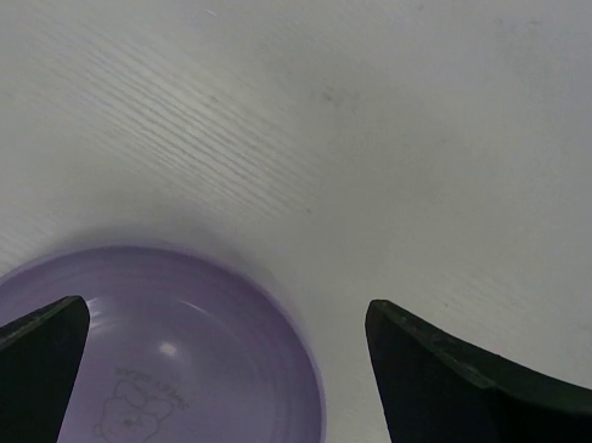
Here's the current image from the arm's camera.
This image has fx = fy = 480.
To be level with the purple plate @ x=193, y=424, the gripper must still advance 1.0 cm.
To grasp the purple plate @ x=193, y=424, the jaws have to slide left.
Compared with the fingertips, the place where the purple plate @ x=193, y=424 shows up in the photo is lower.
